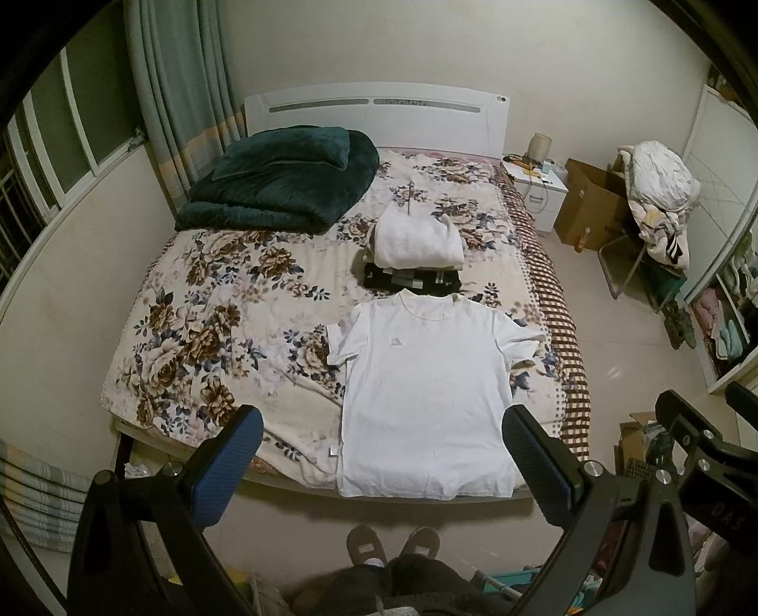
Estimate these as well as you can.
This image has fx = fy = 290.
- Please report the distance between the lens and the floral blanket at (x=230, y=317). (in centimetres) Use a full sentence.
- The distance between the lens and the floral blanket at (x=230, y=317) is 85 cm.
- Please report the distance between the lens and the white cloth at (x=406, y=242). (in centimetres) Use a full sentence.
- The distance between the lens and the white cloth at (x=406, y=242) is 80 cm.
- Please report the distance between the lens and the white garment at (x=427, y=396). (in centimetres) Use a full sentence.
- The distance between the lens and the white garment at (x=427, y=396) is 72 cm.
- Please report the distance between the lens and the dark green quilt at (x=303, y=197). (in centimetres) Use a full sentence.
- The distance between the lens and the dark green quilt at (x=303, y=197) is 104 cm.
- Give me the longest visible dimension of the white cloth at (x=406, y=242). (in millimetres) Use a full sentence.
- In the real world, the longest dimension of the white cloth at (x=406, y=242) is about 250 mm.
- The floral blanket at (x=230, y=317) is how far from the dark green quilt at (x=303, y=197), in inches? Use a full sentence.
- Between the dark green quilt at (x=303, y=197) and the floral blanket at (x=230, y=317), the distance is 21 in.
